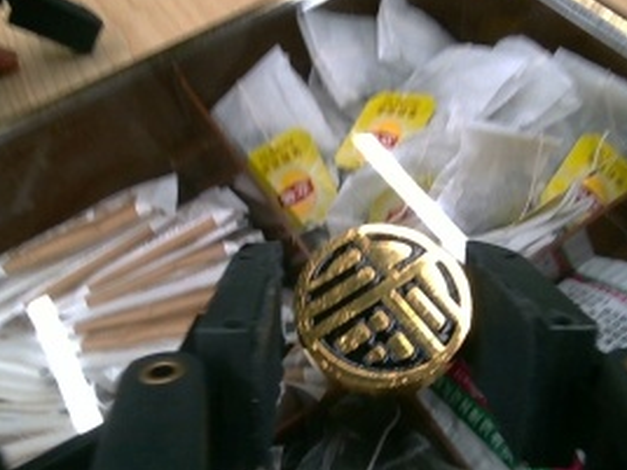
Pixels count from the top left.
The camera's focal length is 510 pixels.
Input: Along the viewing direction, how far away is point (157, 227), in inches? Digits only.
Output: 6.5
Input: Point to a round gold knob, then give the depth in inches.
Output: (384, 309), 3.4 inches
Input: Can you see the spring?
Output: No.
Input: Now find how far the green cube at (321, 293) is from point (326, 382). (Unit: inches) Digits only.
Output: No green cube in this image.
